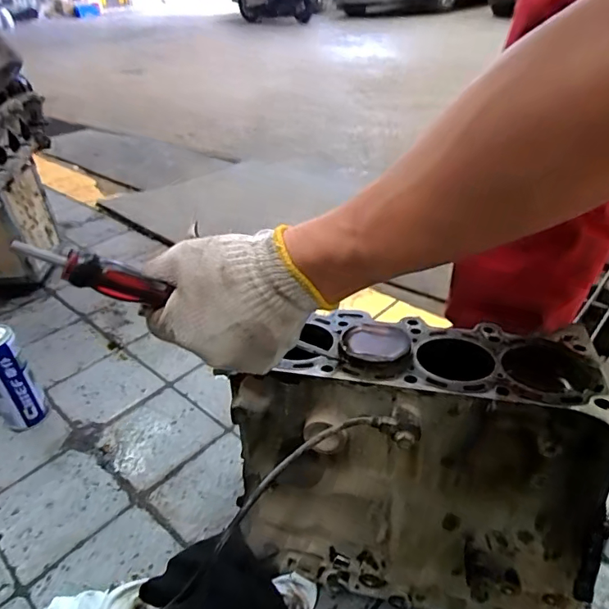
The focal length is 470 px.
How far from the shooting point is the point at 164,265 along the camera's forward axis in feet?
1.108

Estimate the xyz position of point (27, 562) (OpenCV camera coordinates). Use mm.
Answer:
(-329, 306, 542)

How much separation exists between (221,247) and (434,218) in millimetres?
151

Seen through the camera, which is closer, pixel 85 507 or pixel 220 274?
pixel 220 274

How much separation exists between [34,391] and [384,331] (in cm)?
56.2

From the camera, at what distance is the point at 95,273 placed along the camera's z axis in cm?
30.4

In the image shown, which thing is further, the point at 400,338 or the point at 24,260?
the point at 24,260

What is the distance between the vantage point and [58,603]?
1.604 feet

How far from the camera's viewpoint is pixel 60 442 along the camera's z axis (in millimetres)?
695

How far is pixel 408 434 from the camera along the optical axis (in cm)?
39.0

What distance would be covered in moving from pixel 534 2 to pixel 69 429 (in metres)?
0.781

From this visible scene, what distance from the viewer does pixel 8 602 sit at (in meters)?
0.507

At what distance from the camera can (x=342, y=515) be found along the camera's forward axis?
0.474 meters

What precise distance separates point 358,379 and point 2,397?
54.8cm

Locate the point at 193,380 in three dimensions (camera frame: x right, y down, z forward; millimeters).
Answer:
(-189, 130, 798)

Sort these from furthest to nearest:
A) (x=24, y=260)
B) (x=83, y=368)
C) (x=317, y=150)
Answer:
1. (x=317, y=150)
2. (x=24, y=260)
3. (x=83, y=368)

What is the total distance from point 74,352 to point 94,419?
0.205 m

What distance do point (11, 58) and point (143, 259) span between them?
100.1 centimetres

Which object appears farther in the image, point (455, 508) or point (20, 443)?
point (20, 443)

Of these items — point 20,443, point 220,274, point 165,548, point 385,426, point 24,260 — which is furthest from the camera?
point 24,260

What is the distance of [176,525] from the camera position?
57.9 centimetres

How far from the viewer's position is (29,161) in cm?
106.0

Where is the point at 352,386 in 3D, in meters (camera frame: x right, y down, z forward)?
(0.042, 0.073, 0.420)
